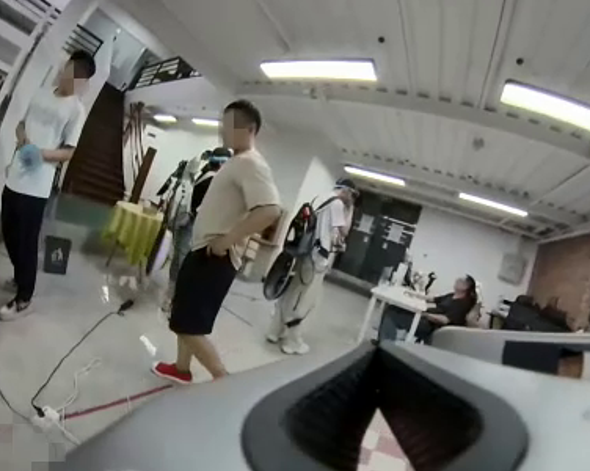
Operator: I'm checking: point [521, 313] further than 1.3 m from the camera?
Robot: yep
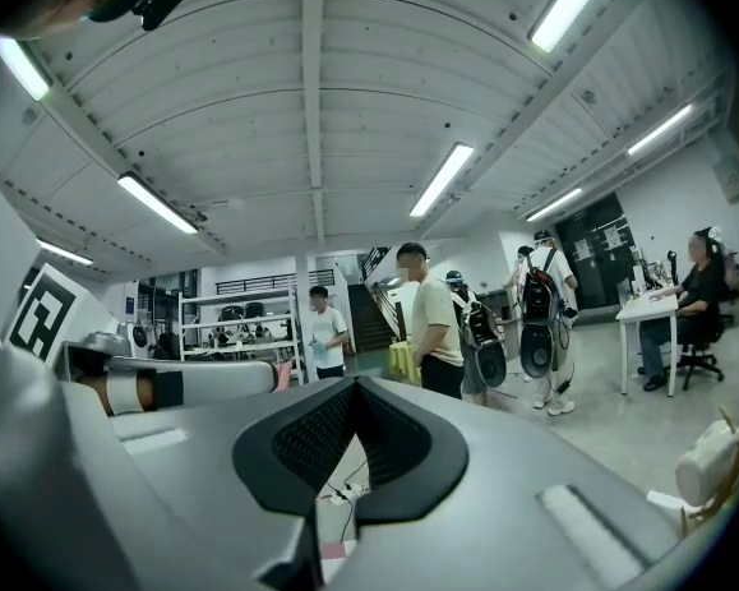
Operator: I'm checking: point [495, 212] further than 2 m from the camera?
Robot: yep
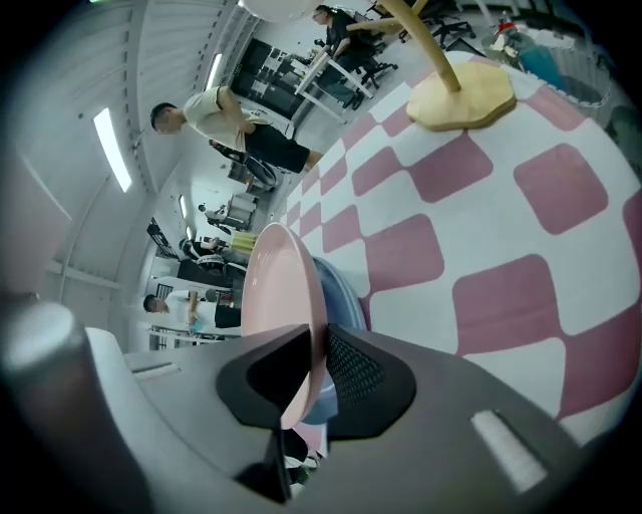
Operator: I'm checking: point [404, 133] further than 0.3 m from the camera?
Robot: nope
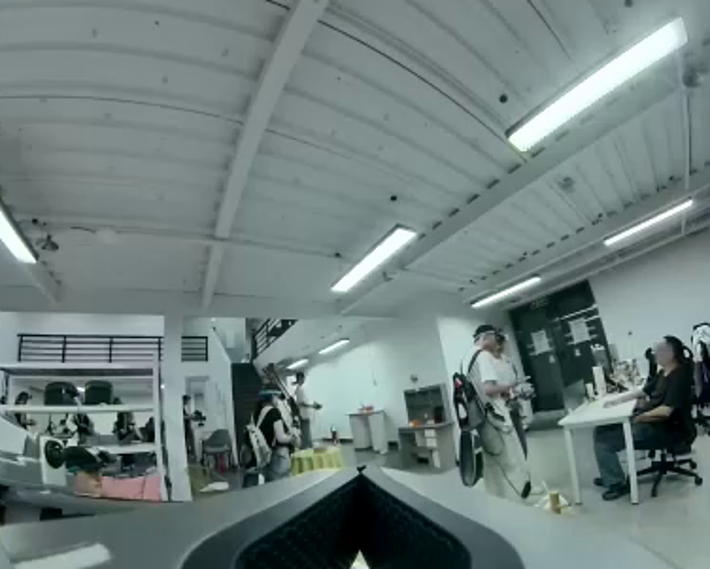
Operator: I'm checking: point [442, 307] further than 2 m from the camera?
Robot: yep
